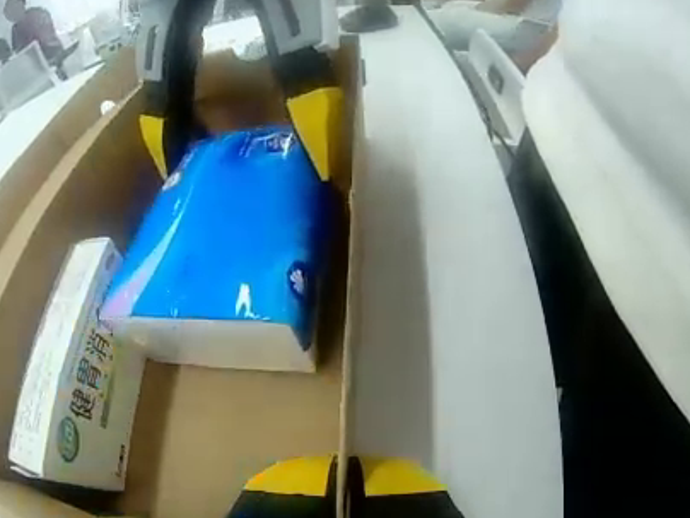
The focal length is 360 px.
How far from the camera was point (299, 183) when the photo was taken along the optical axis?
165mm

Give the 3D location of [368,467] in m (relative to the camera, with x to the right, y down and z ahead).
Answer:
(0.006, 0.054, 0.083)

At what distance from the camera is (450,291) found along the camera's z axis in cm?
19.4

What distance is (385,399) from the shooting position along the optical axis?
16.1 cm

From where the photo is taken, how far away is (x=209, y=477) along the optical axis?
0.449 ft

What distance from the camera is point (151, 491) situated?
0.431 ft

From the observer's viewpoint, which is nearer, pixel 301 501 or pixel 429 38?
pixel 301 501

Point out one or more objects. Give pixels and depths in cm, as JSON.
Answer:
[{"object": "white table", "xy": [446, 276], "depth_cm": 20.0}]

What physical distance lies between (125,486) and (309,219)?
164 millimetres

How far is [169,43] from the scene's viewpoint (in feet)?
0.511

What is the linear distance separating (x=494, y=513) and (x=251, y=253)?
0.157 meters

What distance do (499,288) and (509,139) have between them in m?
0.328

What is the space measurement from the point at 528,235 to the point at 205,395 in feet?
0.734

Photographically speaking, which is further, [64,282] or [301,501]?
[64,282]

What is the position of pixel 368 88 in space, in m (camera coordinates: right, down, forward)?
(0.024, -0.176, 0.342)

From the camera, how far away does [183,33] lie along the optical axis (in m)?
0.161

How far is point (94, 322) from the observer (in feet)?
0.436

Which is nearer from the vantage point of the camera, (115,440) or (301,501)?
(301,501)
